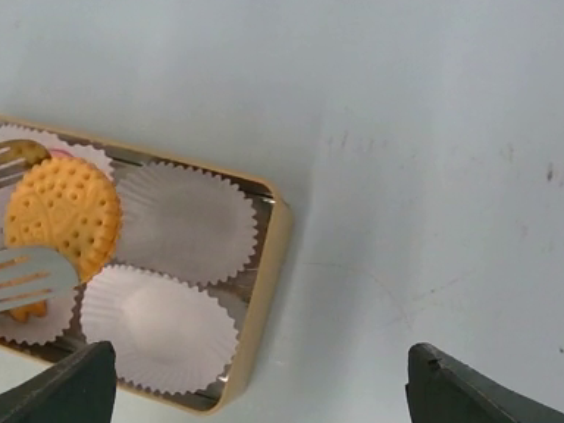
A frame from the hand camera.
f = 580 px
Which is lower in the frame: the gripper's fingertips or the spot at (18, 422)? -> the spot at (18, 422)
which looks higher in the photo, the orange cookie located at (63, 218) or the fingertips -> the orange cookie located at (63, 218)
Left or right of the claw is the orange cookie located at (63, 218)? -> left
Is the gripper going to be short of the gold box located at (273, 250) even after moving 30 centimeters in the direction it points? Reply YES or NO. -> NO
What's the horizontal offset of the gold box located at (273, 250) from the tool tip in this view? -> right by 0.6 centimeters
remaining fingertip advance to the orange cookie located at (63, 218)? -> 7.2 centimeters
